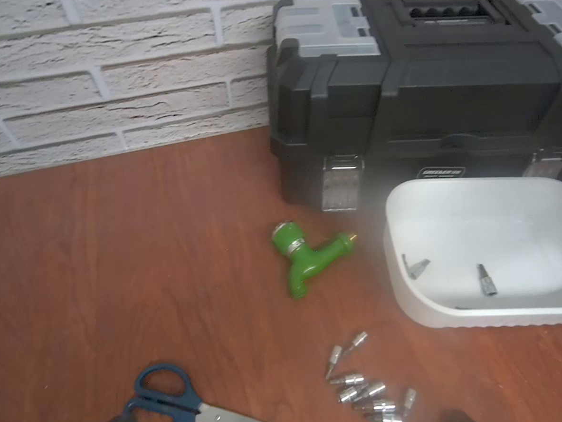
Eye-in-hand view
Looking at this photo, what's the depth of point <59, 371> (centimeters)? 32.5
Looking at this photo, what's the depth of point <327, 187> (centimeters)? 39.7
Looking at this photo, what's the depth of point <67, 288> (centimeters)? 38.1
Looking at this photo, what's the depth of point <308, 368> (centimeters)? 32.0
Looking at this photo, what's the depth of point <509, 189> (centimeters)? 40.7
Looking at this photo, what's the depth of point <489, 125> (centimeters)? 36.0
